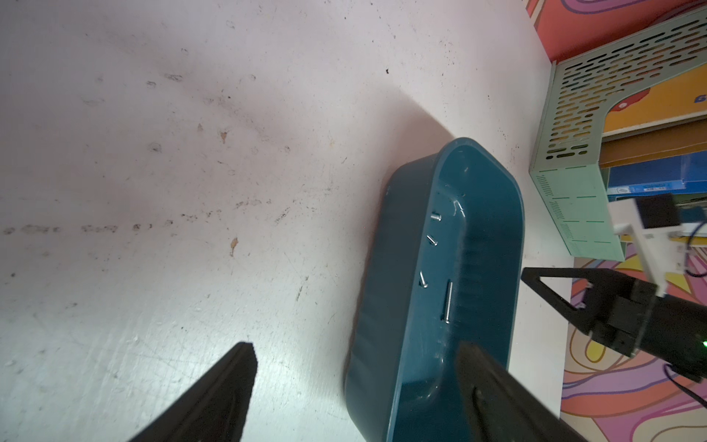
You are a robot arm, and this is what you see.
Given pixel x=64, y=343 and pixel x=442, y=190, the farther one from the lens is pixel x=442, y=190.
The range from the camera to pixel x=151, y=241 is 13 cm.
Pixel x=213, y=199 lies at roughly 15 cm from the camera.
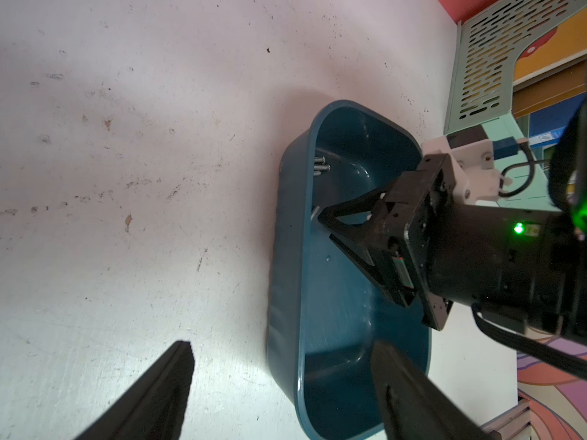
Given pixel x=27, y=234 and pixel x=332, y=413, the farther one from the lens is pixel x=332, y=413.
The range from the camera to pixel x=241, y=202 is 21 cm.
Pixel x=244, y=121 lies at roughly 21 cm from the camera.
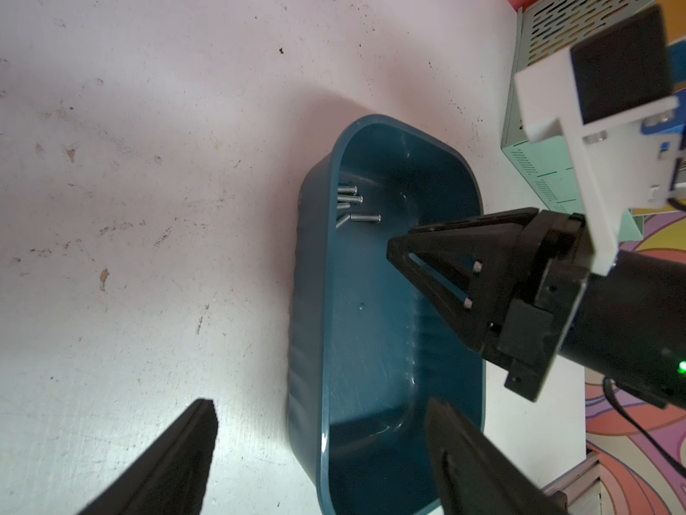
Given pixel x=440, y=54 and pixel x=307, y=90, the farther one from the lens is pixel x=440, y=54.
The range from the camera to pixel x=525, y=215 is 19 cm.
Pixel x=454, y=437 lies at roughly 8 cm from the camera.
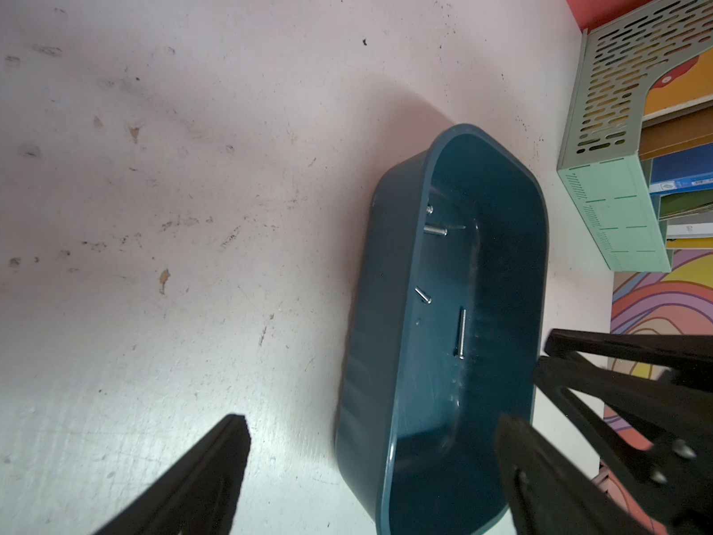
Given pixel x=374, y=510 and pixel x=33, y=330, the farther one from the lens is pixel x=374, y=510.
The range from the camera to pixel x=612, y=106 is 39 cm.
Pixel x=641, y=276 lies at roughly 61 cm from the camera.
